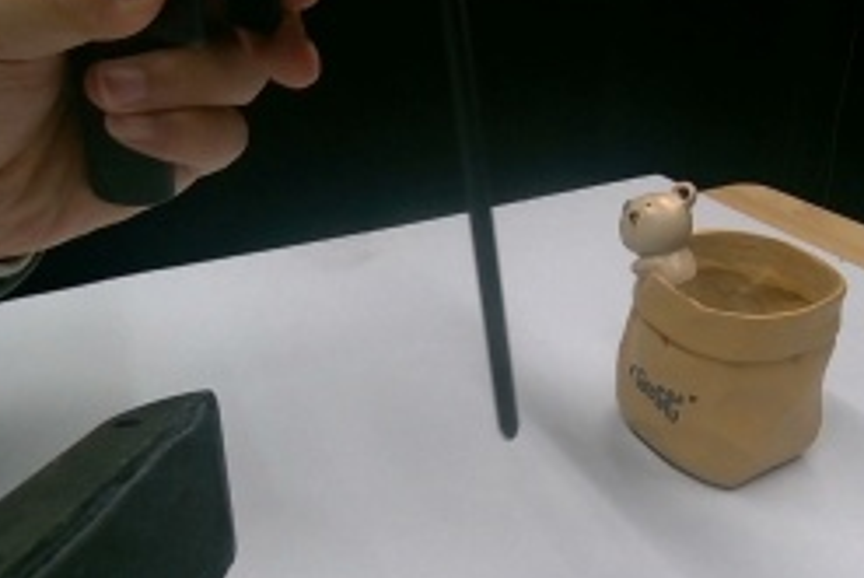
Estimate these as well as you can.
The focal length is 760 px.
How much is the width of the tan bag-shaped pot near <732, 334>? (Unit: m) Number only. 0.075
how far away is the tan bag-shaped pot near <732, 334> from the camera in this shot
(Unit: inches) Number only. 10.2
